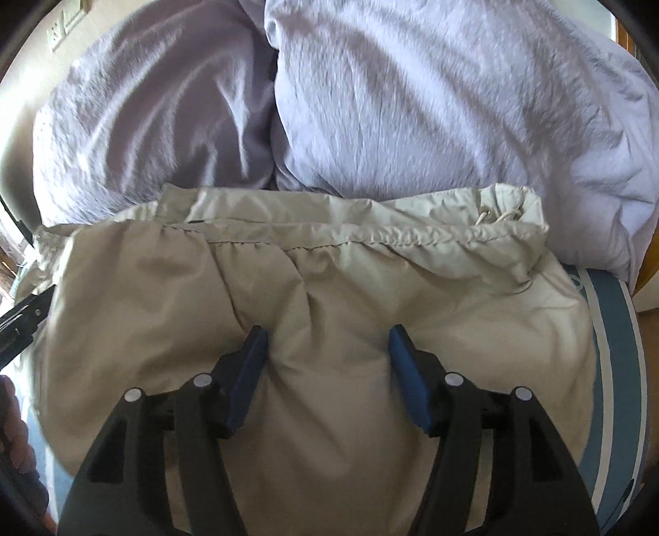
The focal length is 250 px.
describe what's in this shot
A two-finger black gripper is in front of a bunched beige fabric item, with pale lilac pillows behind it and blue striped fabric at the side.
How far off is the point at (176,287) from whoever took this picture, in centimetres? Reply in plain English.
By my estimate, the point at (176,287) is 9.8cm from the camera.
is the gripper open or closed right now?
The gripper is open, with a clear gap between its two fingers.
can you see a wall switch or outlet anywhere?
Yes, there are white wall plates at the top left.
